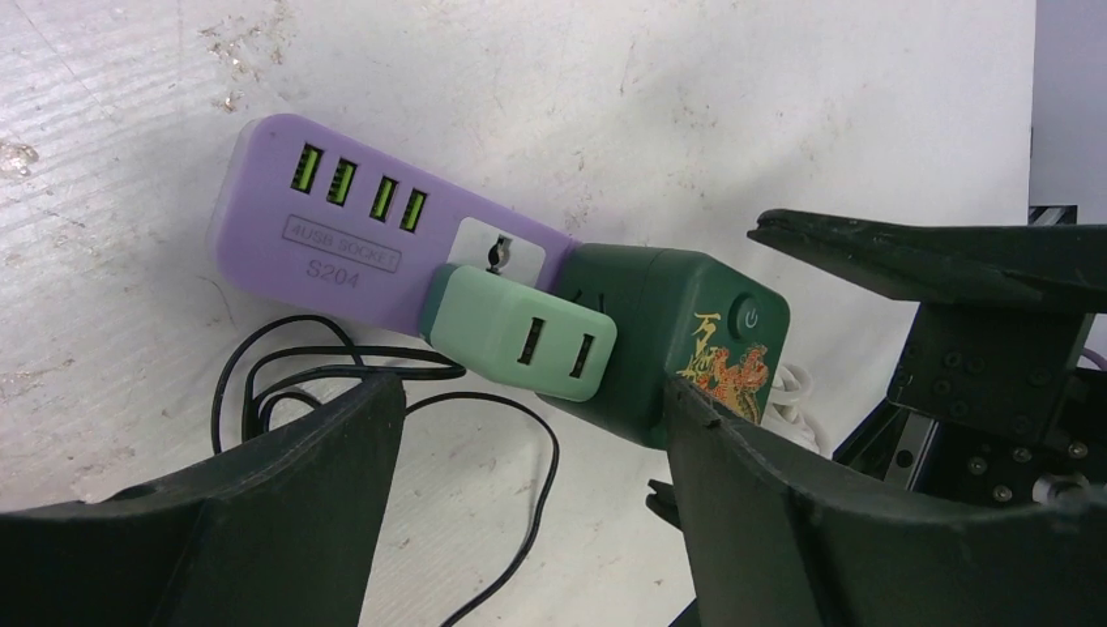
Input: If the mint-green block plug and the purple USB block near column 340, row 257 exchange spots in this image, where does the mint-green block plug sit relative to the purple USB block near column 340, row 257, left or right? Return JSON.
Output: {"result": "left"}
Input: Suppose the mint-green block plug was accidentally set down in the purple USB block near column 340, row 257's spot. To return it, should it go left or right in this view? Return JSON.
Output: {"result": "right"}
